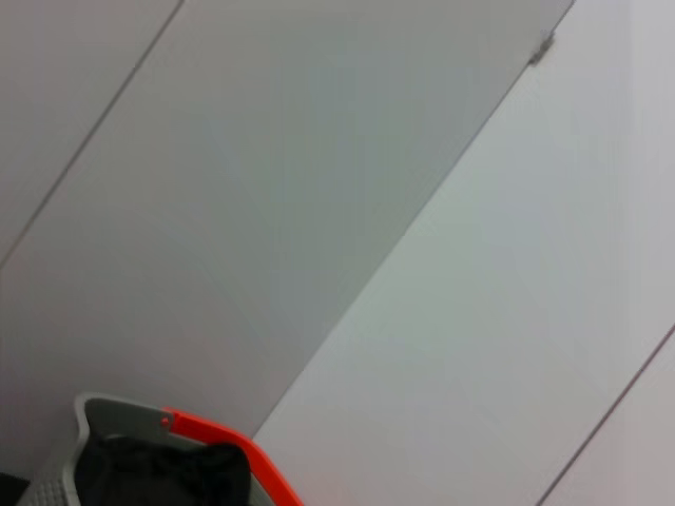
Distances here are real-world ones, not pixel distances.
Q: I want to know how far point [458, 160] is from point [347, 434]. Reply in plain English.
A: That's roughly 15.3 inches.
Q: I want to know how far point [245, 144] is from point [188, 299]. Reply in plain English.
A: That's roughly 8.1 inches.
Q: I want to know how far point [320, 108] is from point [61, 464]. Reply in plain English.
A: That's roughly 18.5 inches.
